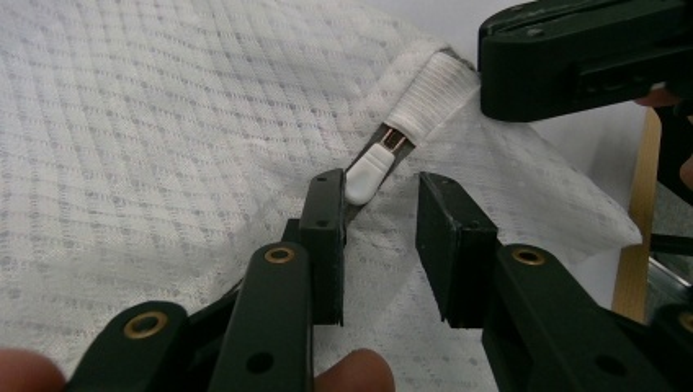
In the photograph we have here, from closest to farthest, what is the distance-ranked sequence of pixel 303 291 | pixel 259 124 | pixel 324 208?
pixel 303 291 < pixel 324 208 < pixel 259 124

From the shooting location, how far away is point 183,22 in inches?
5.01

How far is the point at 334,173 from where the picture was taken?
0.103 metres

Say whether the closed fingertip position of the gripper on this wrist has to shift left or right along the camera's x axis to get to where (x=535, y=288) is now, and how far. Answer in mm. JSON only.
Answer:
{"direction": "right", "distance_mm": 22}

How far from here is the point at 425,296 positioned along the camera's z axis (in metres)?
0.101

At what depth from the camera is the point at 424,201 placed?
9.5cm

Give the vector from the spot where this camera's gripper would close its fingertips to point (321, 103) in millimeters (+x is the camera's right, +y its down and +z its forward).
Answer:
(-19, -34, 10)

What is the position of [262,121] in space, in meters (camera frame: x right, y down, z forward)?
(-0.027, -0.024, 0.115)

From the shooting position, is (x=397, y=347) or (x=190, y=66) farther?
(x=190, y=66)

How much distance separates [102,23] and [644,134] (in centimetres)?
25.2

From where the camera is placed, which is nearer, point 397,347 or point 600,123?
point 397,347

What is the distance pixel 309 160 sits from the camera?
113 millimetres

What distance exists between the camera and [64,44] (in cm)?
12.1

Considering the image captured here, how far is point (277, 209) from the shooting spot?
0.104 metres

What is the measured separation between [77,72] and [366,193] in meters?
0.106

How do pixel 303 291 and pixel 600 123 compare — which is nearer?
pixel 303 291

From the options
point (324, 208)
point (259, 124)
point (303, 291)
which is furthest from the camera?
point (259, 124)

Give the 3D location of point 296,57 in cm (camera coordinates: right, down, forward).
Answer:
(-1.8, -5.0, 12.8)

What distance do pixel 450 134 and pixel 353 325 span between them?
70mm

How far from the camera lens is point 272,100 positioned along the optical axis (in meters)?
0.119

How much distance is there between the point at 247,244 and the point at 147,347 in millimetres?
48

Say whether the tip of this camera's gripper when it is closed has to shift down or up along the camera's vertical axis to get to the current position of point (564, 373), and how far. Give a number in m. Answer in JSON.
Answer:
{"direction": "down", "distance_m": 0.020}

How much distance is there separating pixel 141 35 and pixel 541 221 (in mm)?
157

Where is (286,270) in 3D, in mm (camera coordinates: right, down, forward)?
(-11, 14, 65)

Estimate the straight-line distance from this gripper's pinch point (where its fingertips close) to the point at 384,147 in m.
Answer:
0.018

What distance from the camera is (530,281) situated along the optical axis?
6.1 cm

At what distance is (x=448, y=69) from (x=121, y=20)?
12.1cm
